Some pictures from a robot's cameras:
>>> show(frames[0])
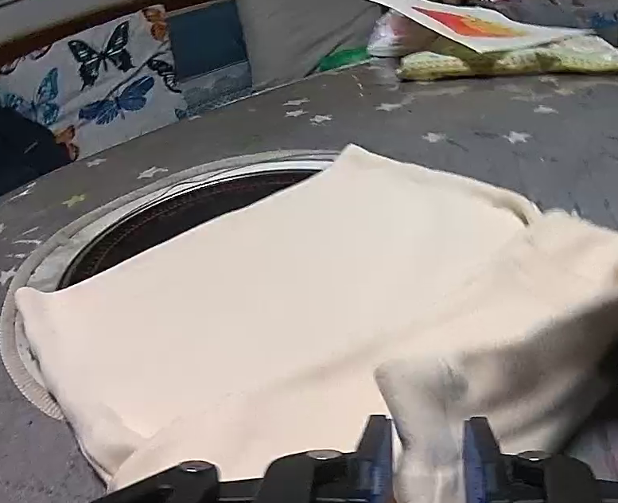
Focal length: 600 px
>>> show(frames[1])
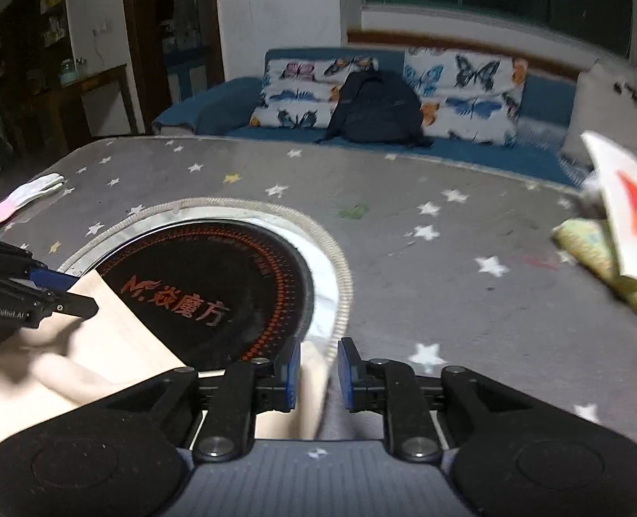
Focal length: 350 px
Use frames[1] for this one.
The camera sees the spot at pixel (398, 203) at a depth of 37 centimeters.
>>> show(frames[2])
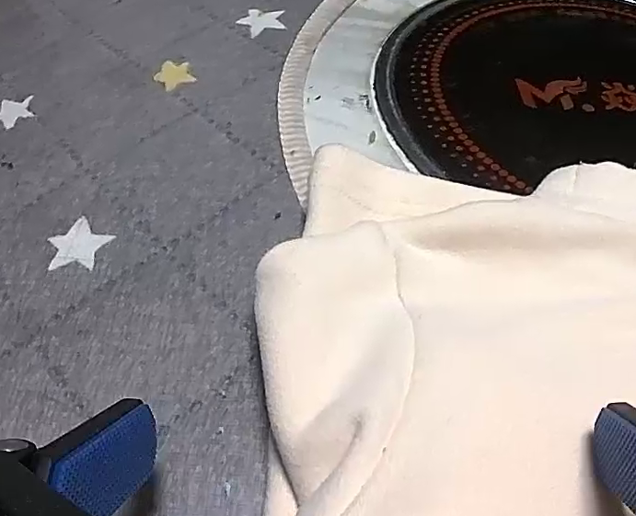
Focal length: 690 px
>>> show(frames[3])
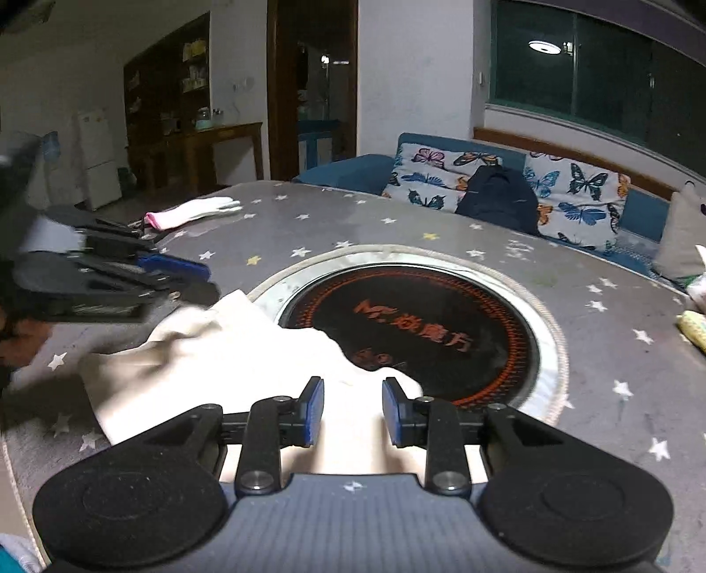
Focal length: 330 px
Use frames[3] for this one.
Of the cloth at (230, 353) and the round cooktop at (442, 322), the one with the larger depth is the round cooktop.
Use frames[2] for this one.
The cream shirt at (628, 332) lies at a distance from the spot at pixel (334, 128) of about 14 centimeters.
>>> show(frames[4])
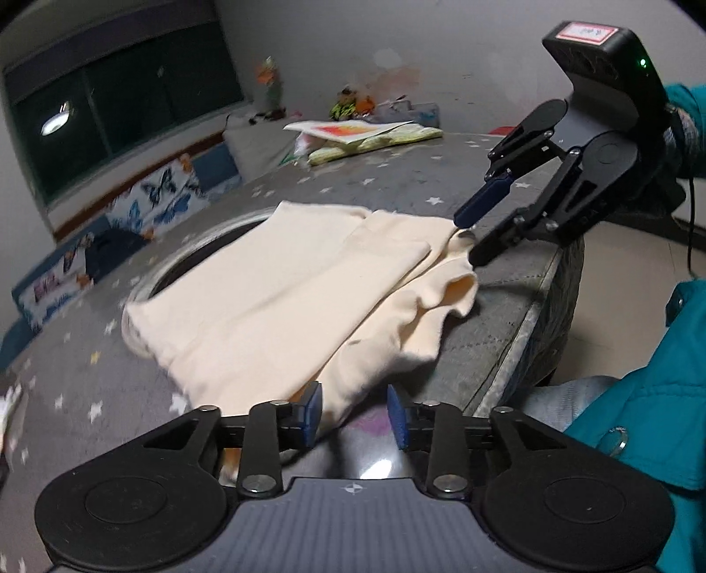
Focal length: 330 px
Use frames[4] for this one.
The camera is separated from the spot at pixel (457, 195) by 38 centimeters.
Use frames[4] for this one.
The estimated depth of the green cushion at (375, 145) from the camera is 66 centimeters.
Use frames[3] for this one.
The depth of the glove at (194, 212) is 52 centimeters.
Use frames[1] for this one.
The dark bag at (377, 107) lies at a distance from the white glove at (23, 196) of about 130 centimeters.
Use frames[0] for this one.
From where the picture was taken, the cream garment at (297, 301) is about 30 centimeters away.
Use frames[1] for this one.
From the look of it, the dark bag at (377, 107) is 134 centimeters from the camera.
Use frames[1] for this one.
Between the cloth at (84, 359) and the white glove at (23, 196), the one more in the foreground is the cloth.
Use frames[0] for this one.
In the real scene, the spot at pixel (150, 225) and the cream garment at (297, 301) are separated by 19 centimeters, point to point.
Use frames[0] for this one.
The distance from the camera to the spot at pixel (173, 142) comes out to 62 centimeters.
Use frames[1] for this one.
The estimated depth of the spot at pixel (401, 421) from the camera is 6 centimeters.
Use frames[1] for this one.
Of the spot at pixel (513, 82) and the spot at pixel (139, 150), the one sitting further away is the spot at pixel (513, 82).
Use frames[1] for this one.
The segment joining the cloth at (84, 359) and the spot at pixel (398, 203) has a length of 34 centimeters.
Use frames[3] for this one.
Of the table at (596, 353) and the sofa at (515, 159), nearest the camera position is the table.
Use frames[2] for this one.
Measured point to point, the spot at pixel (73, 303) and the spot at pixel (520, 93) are 21 centimeters apart.
